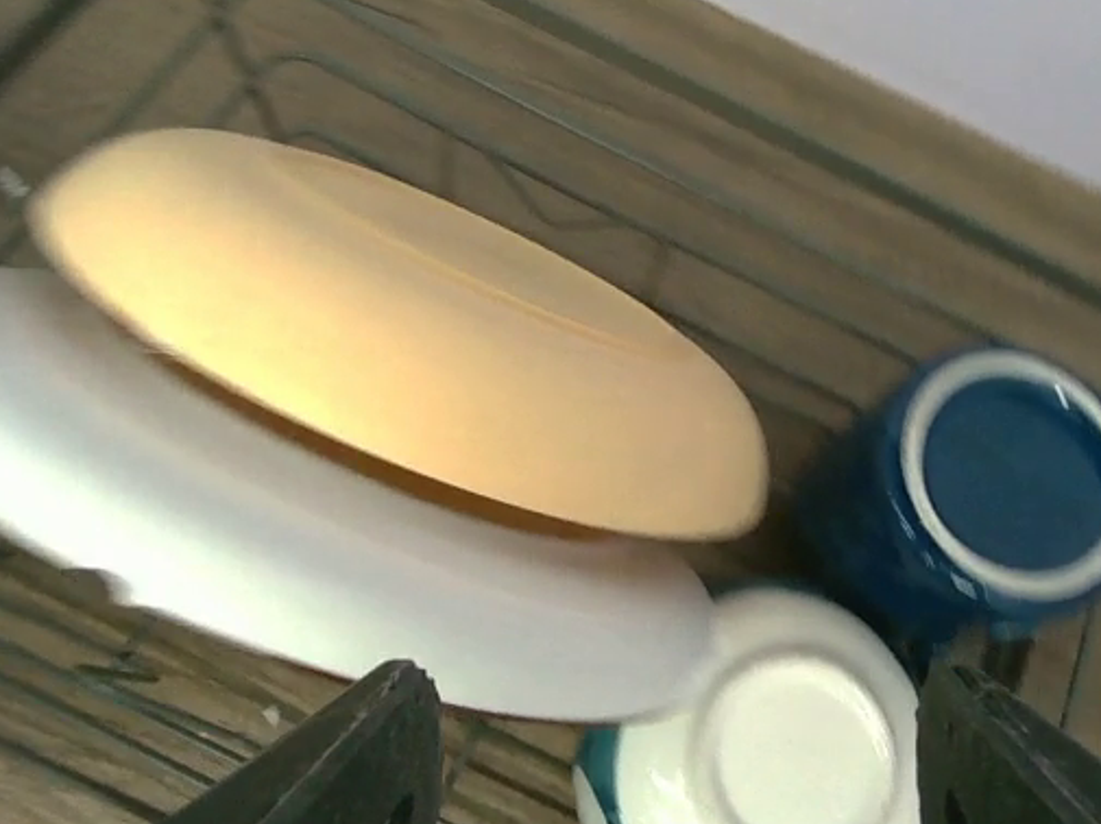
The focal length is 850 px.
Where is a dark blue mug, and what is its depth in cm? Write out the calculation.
Location: (984, 500)
Edges: (890, 396), (1066, 613)
Size in the image = sqrt((1066 - 890)^2 + (613 - 396)^2) = 279 px
True size ≈ 7.6 cm
Depth = focal length * true size / size in the image = 850 * 7.6 / 279 = 23.2 cm
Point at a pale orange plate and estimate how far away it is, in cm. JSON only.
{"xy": [378, 314], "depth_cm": 15.5}
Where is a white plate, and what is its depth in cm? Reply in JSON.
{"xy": [112, 467], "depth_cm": 12.5}
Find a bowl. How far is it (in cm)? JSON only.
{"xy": [755, 805], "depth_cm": 22.0}
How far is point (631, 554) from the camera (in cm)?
18.5
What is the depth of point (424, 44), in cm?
37.8
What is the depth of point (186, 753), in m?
0.277
